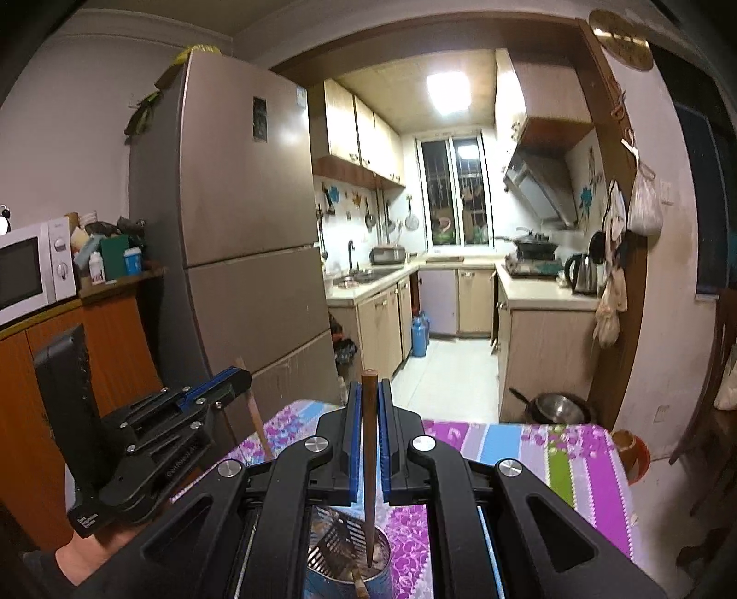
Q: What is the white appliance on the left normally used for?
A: Heating food
Q: Determine the distance from the point at (x=558, y=408) to the tall fridge at (x=240, y=208). I need it in mm. Number only.
A: 1573
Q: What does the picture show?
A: A black gripper holds a wooden stick over a container on a table with a colourful cloth, with a kitchen behind.
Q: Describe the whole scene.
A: A black gripper holds a brown wooden stick above a perforated container on a table with a purple, blue and green patterned cloth. A tall fridge and a white microwave stand on the left, and another black gripper is held in someone's hand. Beyond the table is a lit kitchen with pale cabinets, a sink, a stove and a window.
Q: Say the depth of the point at (x=558, y=408). I need it in mm. Number only.
A: 1115
Q: Find the distance between the tall fridge at (x=240, y=208) and the camera. I need it in mm. Number only.
A: 728
